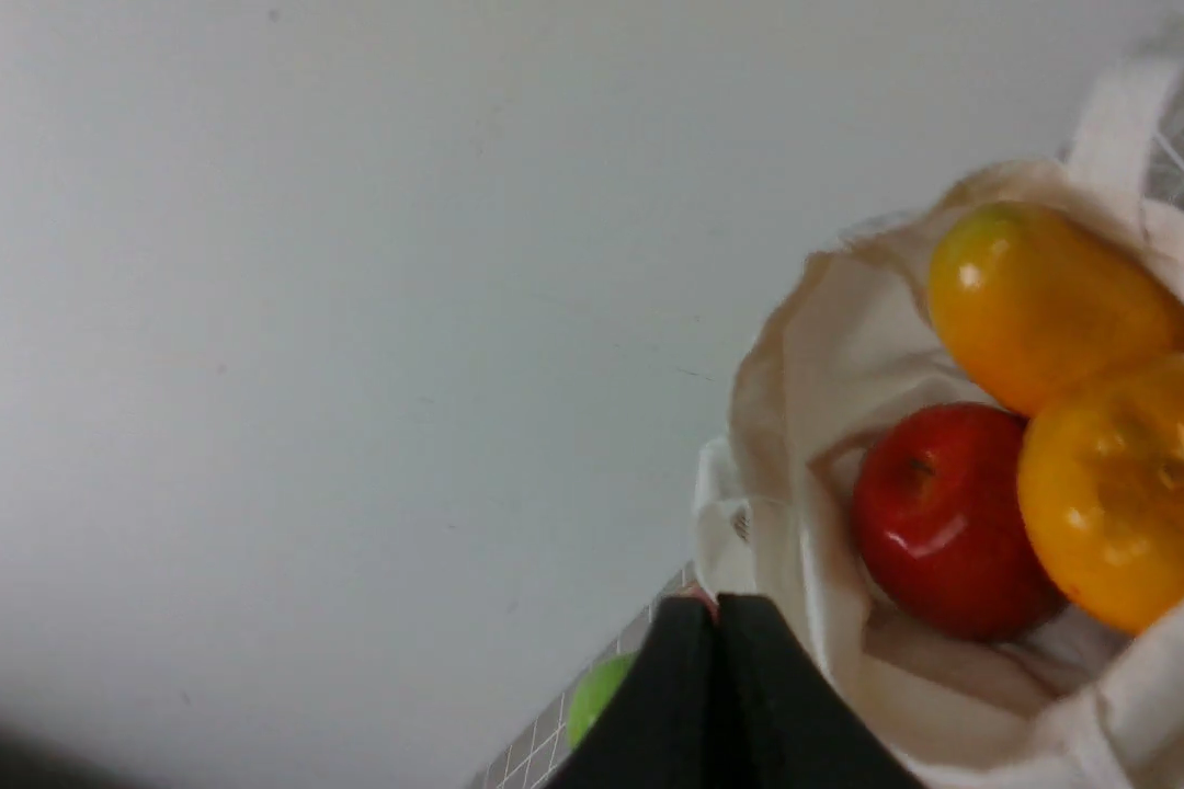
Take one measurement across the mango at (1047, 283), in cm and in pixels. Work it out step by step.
Physical span ≈ 5.5 cm
Opposite edges: (1013, 202), (1087, 377)
Span in pixels = sqrt((1087 - 1013)^2 + (377 - 202)^2) = 190 px
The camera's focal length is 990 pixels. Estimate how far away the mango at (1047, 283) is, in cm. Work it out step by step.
Depth = focal length * physical span / span in pixels = 990 * 5.5 / 190 = 28.7 cm
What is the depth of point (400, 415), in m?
0.616
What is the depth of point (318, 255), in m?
0.550
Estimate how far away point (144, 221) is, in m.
0.544
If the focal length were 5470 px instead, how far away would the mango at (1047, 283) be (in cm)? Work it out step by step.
Depth = focal length * physical span / span in pixels = 5470 * 5.5 / 190 = 158.3 cm
